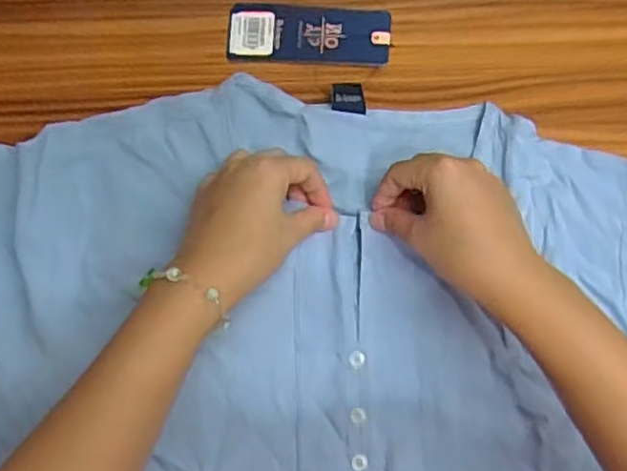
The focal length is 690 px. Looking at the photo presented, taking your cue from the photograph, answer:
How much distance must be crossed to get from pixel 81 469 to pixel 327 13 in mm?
361

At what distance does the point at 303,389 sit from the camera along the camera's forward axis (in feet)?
1.50

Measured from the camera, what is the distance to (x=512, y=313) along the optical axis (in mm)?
375

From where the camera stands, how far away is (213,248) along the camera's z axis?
387 millimetres

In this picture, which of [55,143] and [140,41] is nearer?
[55,143]

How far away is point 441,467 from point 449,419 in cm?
3.0

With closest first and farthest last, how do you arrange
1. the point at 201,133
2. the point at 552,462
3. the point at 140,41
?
the point at 552,462 → the point at 201,133 → the point at 140,41

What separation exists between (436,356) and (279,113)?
0.662 feet

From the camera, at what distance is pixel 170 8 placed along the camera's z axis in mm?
581

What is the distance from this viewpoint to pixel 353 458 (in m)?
0.45

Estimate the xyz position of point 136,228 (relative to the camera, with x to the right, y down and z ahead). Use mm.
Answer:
(-123, -5, 485)

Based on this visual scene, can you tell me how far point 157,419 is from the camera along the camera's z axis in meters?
0.35

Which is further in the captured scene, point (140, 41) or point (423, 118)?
point (140, 41)

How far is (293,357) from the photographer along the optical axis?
0.46 metres

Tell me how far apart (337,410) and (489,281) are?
0.14 meters

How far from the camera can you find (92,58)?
0.60 metres

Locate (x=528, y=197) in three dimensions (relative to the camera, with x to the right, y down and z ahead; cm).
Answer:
(15.1, -2.6, 48.6)

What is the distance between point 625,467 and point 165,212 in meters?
0.32

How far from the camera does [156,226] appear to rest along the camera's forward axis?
48.7cm

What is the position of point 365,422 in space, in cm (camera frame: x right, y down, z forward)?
(3.3, 12.2, 45.0)

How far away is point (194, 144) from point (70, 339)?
15.9cm

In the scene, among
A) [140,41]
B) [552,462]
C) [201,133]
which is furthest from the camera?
[140,41]
